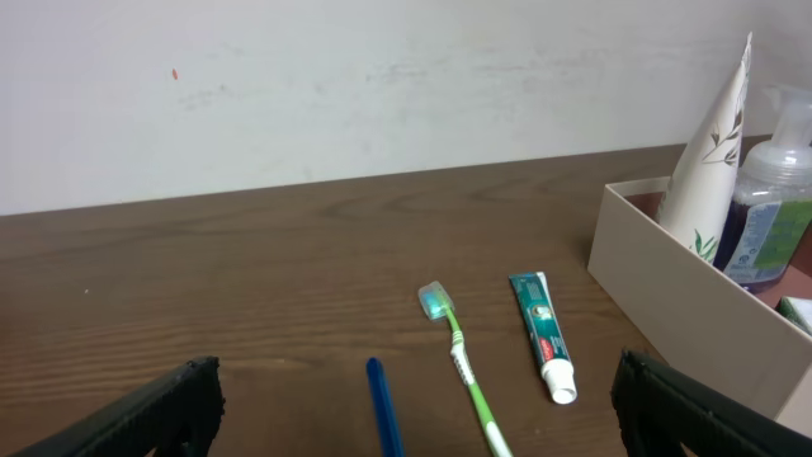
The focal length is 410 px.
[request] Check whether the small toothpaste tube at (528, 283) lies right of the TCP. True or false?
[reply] true
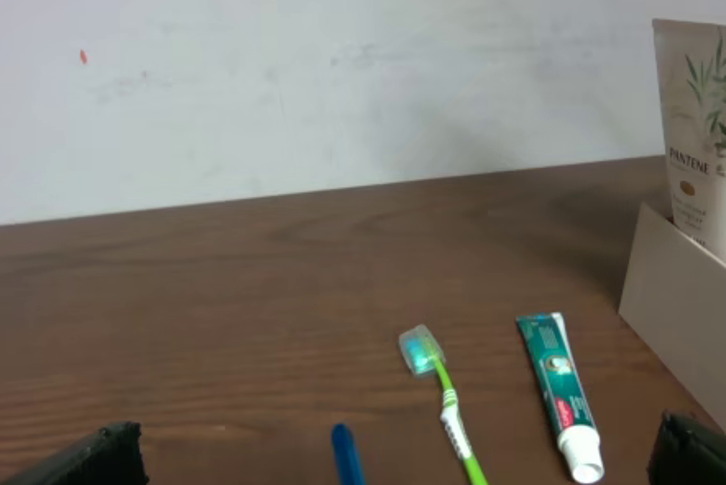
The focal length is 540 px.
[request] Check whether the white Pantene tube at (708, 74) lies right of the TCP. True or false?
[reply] true
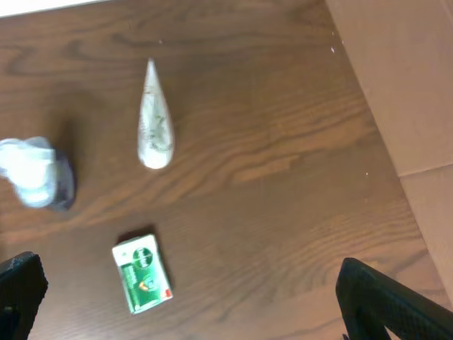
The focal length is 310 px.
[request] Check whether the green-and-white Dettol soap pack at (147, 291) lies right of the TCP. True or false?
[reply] false
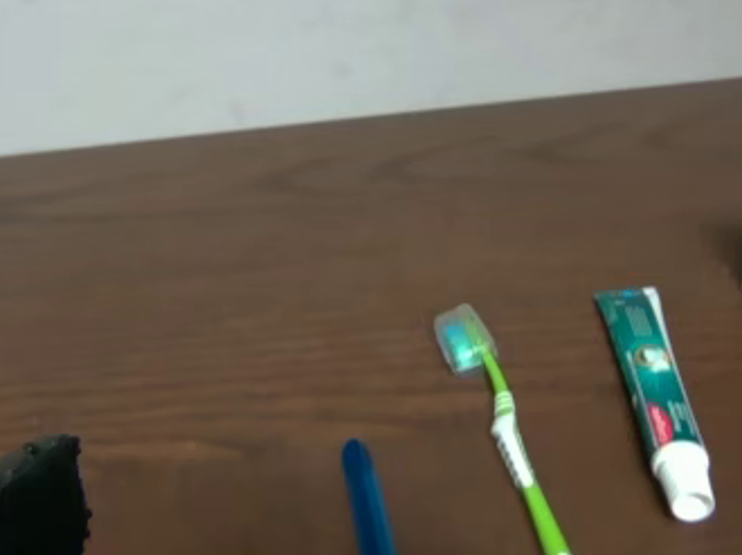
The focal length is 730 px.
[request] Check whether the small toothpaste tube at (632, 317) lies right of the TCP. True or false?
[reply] true
